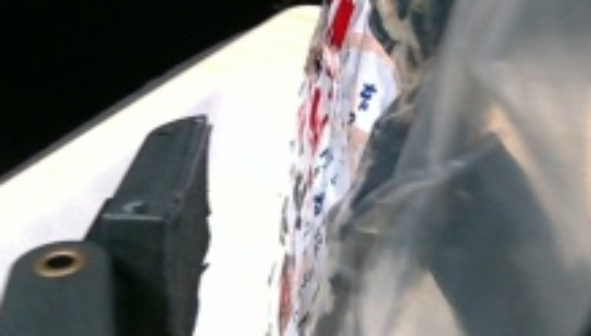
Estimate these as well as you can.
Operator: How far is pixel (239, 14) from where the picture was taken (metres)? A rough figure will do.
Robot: about 1.28 metres
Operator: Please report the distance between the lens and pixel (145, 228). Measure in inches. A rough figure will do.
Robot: about 3 inches
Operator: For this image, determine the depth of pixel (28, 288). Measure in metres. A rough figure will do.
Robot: about 0.06 metres
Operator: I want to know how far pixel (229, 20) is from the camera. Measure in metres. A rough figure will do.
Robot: about 1.26 metres
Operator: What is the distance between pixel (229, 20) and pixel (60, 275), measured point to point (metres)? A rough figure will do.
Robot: about 1.25 metres
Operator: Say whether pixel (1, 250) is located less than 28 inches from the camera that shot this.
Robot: yes
